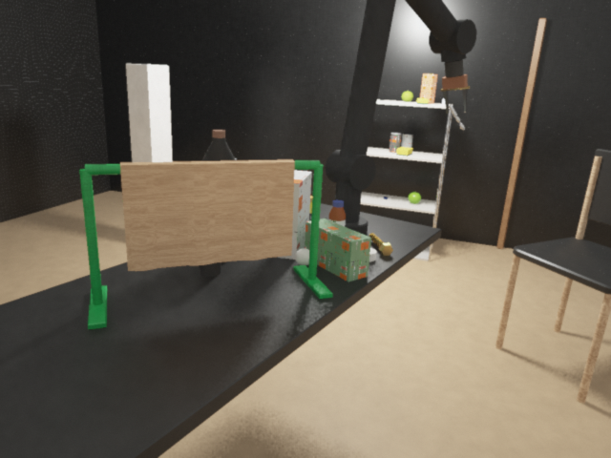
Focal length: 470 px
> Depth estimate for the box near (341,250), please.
1.082 m
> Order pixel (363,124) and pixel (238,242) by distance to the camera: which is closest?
Pixel (238,242)
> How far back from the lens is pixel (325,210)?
1.649 m
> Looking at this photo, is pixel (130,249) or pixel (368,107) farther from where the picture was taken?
Pixel (368,107)
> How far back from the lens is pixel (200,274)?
1.077 m
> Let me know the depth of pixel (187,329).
0.847 m
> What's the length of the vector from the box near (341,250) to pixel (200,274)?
0.326 m
